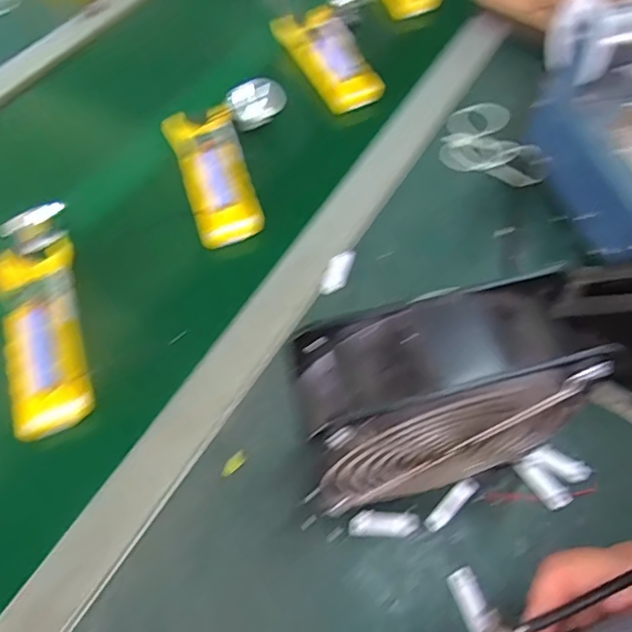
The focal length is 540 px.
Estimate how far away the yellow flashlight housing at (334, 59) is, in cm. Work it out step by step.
Endpoints: (288, 14), (359, 108)
Physical size ~ 13.1 cm
Size in pixels = sqrt((359 - 288)**2 + (108 - 14)**2) = 118 px
Depth = focal length * physical size / size in pixels = 540 * 13.1 / 118 = 59.9 cm
